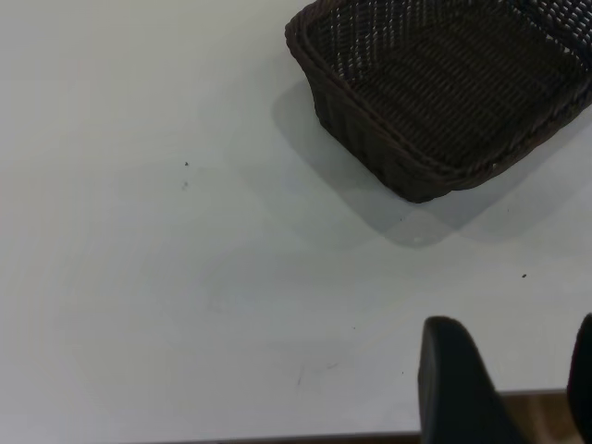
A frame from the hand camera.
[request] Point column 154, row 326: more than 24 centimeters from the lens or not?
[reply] yep
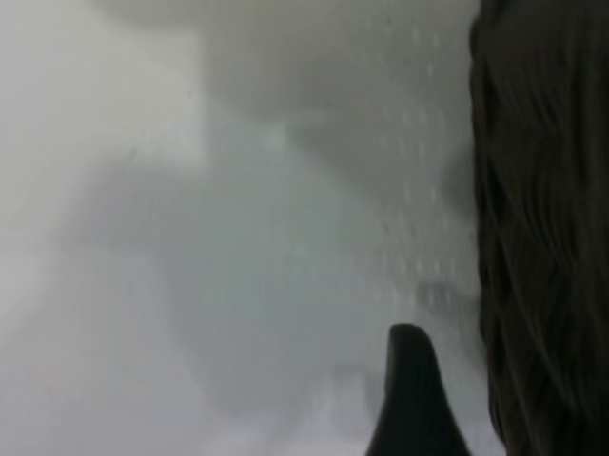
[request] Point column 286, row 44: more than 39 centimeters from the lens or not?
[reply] nope
